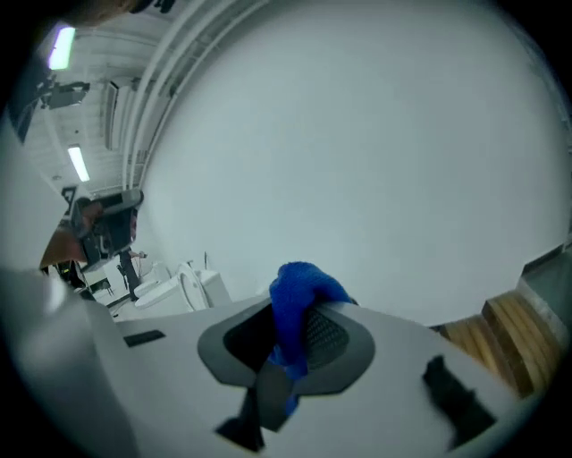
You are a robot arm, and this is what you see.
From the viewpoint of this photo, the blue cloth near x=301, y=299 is 3in away.
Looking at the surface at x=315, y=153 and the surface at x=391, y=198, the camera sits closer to the surface at x=391, y=198.
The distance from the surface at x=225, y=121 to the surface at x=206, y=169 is 17in.
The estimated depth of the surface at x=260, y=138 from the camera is 29in.
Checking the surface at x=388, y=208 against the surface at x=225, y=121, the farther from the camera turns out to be the surface at x=225, y=121.
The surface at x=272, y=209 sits 33in from the camera.
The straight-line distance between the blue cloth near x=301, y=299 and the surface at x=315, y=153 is 28in.
